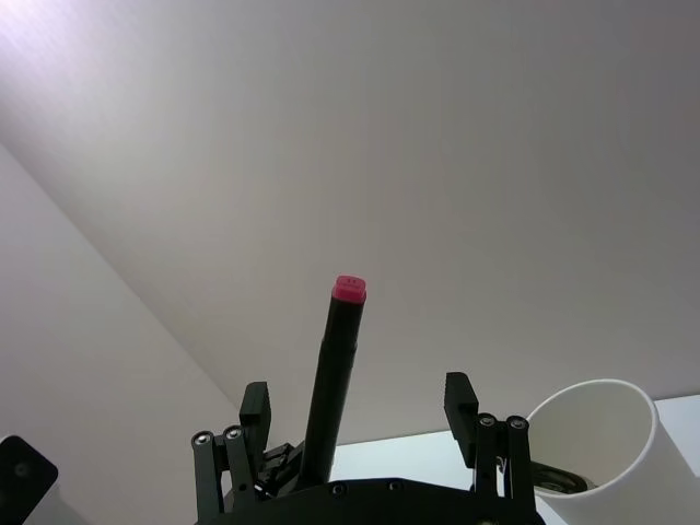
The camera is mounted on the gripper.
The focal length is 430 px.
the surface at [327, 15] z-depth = 36 centimeters
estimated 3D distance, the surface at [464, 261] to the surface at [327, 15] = 25 centimeters
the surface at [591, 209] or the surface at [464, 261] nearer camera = the surface at [591, 209]
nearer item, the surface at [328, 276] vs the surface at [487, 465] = the surface at [487, 465]
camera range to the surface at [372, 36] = 35 centimeters
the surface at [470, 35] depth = 31 centimeters
